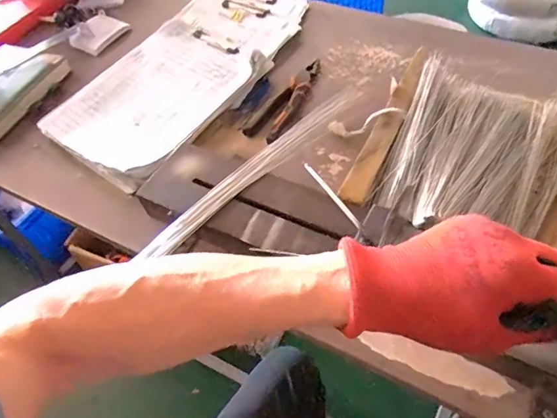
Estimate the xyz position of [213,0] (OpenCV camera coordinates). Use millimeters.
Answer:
(-115, -373, 859)

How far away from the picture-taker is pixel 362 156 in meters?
0.577

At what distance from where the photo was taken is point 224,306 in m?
0.301

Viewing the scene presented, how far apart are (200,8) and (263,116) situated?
0.276m

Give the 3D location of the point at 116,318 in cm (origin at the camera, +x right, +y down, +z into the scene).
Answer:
(-10.0, 6.8, 30.3)

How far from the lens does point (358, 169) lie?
0.570 m

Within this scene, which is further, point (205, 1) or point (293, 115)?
point (205, 1)

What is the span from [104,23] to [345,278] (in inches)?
30.01

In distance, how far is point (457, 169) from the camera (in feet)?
1.786

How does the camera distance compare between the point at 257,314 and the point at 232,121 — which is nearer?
the point at 257,314

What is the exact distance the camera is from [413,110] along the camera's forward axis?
59.6 cm

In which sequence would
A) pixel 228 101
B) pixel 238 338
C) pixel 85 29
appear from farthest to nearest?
pixel 85 29, pixel 228 101, pixel 238 338

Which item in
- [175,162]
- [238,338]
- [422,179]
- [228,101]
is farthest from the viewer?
[228,101]

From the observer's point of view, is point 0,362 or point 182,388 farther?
point 182,388

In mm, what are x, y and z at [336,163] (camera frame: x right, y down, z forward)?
(80, -63, 649)

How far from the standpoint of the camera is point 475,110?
0.601 m

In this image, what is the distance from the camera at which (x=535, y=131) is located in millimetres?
575

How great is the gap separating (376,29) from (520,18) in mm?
1090

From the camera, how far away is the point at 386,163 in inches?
22.53

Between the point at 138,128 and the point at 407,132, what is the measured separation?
0.376 metres

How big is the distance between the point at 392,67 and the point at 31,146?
0.566 metres

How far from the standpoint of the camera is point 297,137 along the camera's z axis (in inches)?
24.64

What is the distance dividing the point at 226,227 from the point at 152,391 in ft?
1.966
